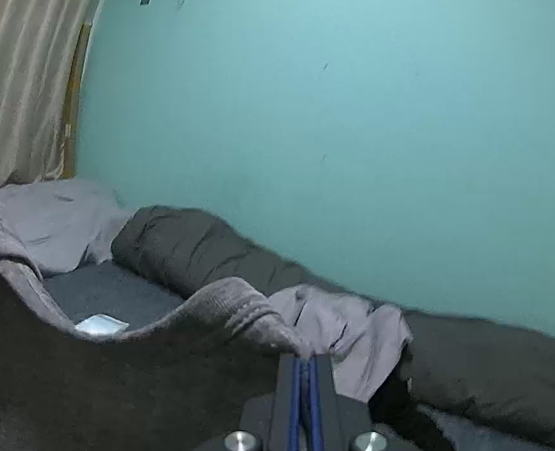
the depth at the spot at [422, 67]? Reply in plain English.
1.20 meters from the camera.
the depth at the spot at [39, 262]? Reply in plain English.
1.16 meters from the camera.
the depth at the spot at [442, 289]? Reply in plain English.
1.25 meters from the camera.
the depth at the spot at [31, 27]? Reply in plain English.
1.44 meters from the camera.
the depth at the spot at [99, 286]? Reply in plain English.
1.24 meters from the camera.
the depth at the spot at [398, 266]? Reply in plain English.
1.31 meters from the camera.
Tell me the distance from the camera to the spot at [282, 183]. Reply in plain English.
Roughly 1.45 meters.
